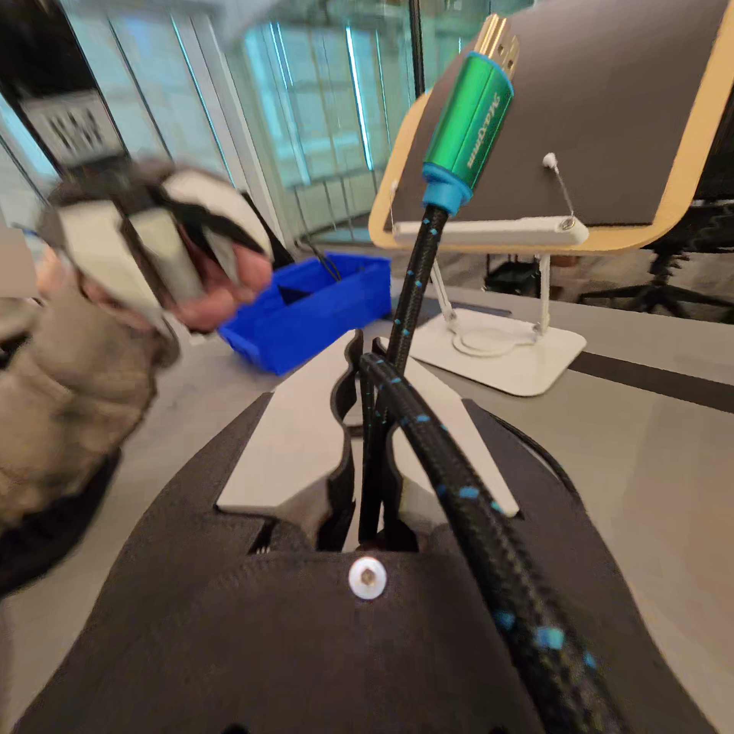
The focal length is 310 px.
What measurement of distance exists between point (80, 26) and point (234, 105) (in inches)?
61.74

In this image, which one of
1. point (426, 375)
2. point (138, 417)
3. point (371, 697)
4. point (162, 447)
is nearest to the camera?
point (371, 697)

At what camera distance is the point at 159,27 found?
3756mm

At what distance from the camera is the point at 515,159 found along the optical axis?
336 mm

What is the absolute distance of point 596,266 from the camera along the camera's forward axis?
7.628 ft

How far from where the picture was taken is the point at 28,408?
0.906 feet

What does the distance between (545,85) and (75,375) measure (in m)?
0.56

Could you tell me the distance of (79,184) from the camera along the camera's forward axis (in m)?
0.18

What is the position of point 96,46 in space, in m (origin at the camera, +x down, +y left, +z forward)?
(-3.631, 3.056, 3.484)

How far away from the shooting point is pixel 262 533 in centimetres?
6.0

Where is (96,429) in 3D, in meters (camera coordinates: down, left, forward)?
(0.063, 0.270, 0.308)

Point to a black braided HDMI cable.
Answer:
[413, 286]

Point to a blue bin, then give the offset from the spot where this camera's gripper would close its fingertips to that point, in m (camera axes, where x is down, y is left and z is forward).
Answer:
(309, 314), offset (-0.069, 0.091, 0.334)

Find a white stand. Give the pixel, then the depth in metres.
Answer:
(496, 349), 0.430 metres

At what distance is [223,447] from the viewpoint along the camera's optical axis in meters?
0.08

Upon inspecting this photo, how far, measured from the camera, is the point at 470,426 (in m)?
0.08

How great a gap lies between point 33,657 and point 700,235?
1.80 metres

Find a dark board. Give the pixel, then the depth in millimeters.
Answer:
(556, 139), 315 millimeters

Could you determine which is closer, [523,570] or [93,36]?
[523,570]

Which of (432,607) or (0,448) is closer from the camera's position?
(432,607)

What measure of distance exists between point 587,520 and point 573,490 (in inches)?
9.37
